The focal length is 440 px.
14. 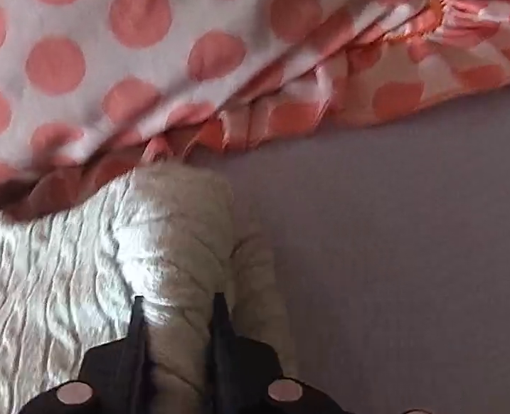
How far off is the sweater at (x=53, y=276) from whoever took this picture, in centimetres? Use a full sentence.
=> The sweater at (x=53, y=276) lies at roughly 17.2 cm from the camera.
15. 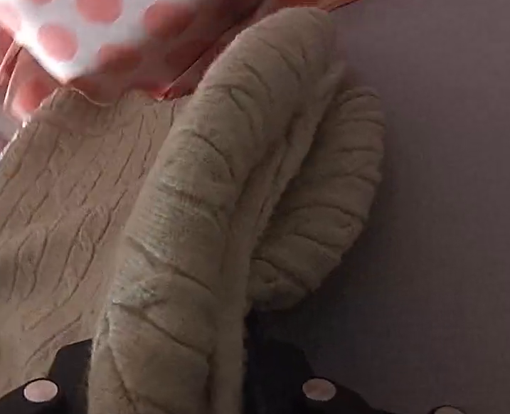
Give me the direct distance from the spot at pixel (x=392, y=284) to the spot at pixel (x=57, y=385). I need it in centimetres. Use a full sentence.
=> The spot at pixel (x=392, y=284) and the spot at pixel (x=57, y=385) sit about 10.5 cm from each other.
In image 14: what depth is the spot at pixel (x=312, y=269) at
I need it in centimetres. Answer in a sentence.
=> The camera's distance to the spot at pixel (x=312, y=269) comes out to 16.8 cm.
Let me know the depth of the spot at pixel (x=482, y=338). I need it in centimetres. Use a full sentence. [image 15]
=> Relative to the camera, the spot at pixel (x=482, y=338) sits at a depth of 11.0 cm.
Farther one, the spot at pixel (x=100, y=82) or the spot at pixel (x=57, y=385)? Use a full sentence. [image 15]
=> From the camera's viewpoint, the farther of the spot at pixel (x=100, y=82) and the spot at pixel (x=57, y=385) is the spot at pixel (x=100, y=82).
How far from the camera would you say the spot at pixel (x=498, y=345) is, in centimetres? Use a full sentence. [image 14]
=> The photo places the spot at pixel (x=498, y=345) at a depth of 12.4 cm.
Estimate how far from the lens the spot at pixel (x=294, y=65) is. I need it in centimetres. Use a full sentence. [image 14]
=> The estimated depth of the spot at pixel (x=294, y=65) from the camera is 21.2 cm.
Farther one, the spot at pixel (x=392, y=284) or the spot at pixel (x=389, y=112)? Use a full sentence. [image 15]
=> Of the spot at pixel (x=392, y=284) and the spot at pixel (x=389, y=112), the camera is farther from the spot at pixel (x=389, y=112).
